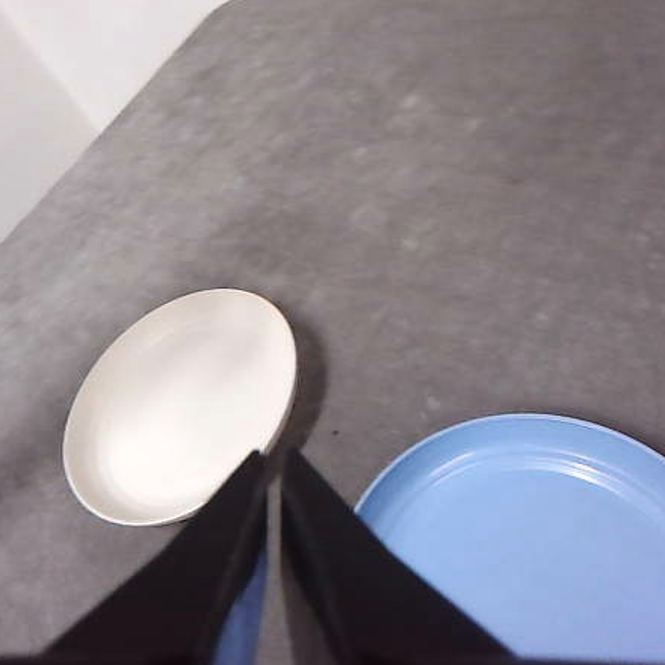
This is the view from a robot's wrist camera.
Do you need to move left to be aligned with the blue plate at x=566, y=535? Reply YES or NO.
NO.

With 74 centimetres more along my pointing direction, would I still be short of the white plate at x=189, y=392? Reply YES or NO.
NO.

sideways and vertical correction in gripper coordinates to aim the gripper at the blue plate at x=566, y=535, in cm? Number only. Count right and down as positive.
(15.3, 16.7)

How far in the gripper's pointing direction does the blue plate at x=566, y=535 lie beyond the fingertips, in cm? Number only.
18.4

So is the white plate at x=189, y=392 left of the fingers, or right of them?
left

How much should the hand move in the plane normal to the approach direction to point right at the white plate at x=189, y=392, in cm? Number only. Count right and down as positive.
(-6.4, 18.4)

